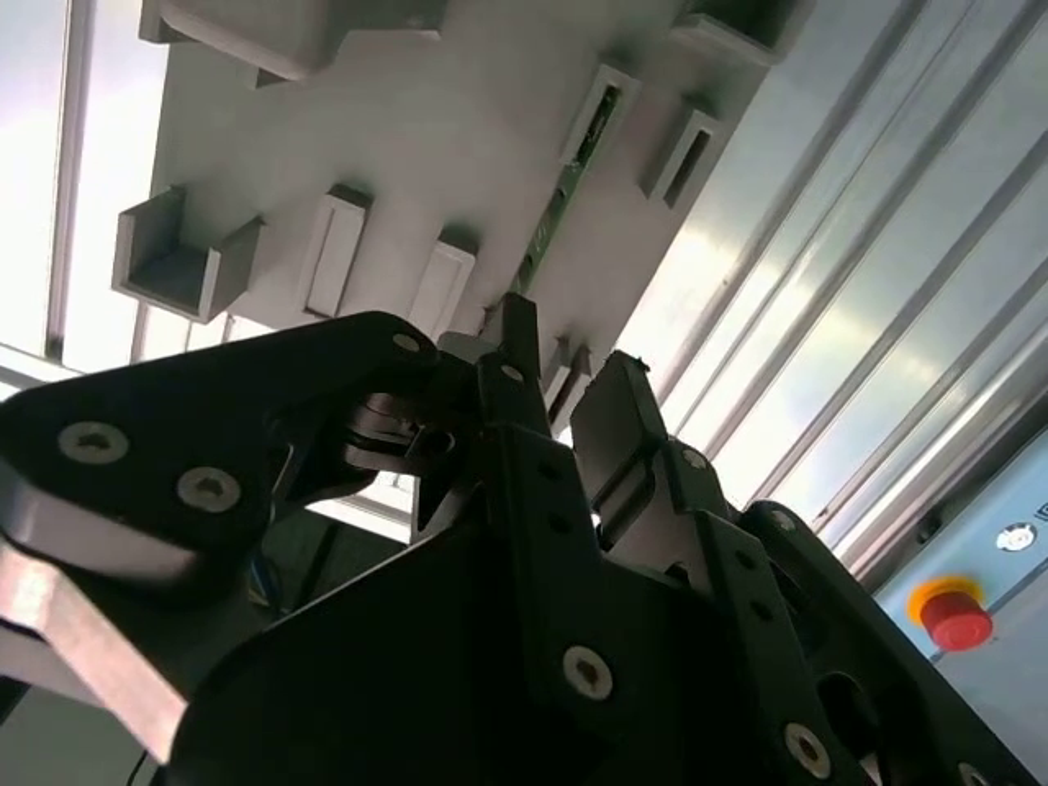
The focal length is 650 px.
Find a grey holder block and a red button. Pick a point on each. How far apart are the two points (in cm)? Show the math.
Grey holder block: pixel (190, 282), depth ≈ 26.2 cm
Red button: pixel (958, 626), depth ≈ 31.1 cm
Gap in the image plane ≈ 38.1 cm
Depth gap = 31.1 − 26.2 = 4.9 cm
Total distance = √(gap in the image plane² + depth gap²) = √(38.1² + 4.9²) = 38.4 cm
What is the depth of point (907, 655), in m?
0.097
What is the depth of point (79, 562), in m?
0.065
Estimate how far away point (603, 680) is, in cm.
6.6
